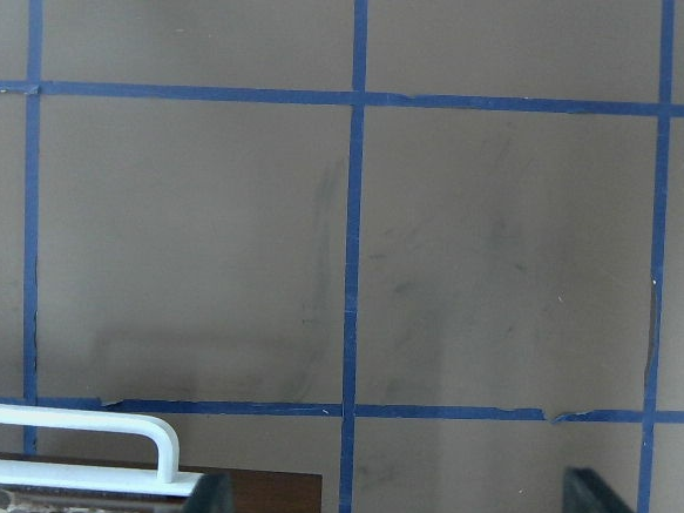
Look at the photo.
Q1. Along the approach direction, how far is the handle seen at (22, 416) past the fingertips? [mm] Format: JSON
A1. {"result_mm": 108}

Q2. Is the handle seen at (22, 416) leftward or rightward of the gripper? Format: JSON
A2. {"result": "left"}

